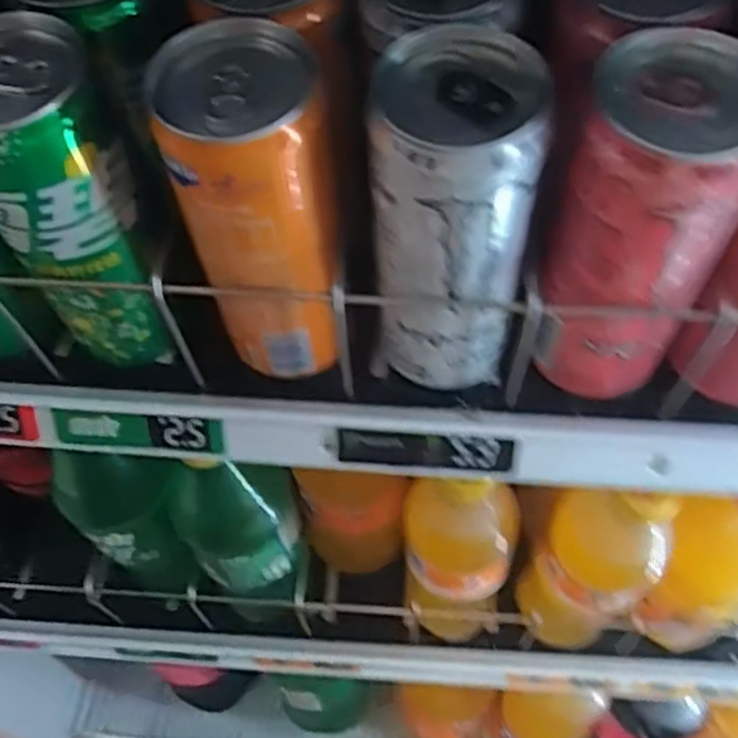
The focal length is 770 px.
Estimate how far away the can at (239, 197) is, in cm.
29.0
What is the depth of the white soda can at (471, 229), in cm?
28.9
